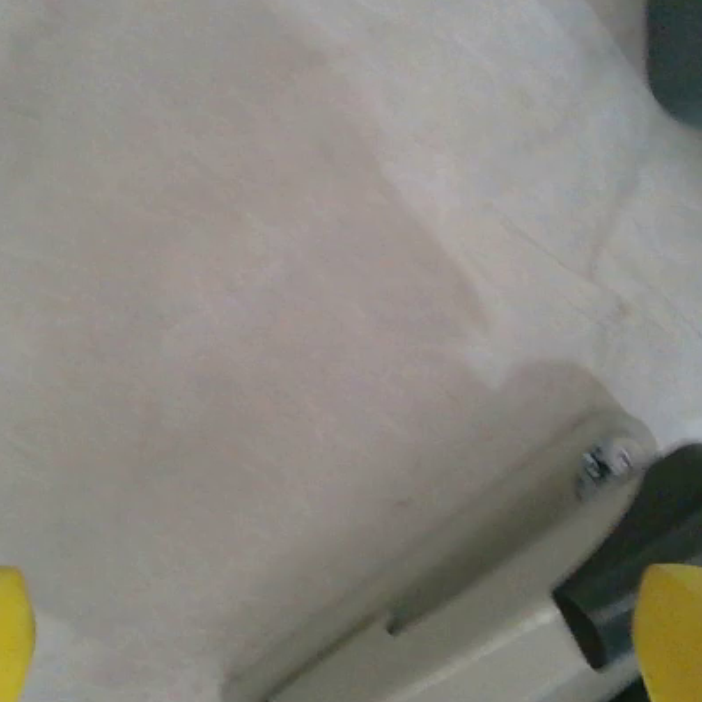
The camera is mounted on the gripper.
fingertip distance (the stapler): 99 mm
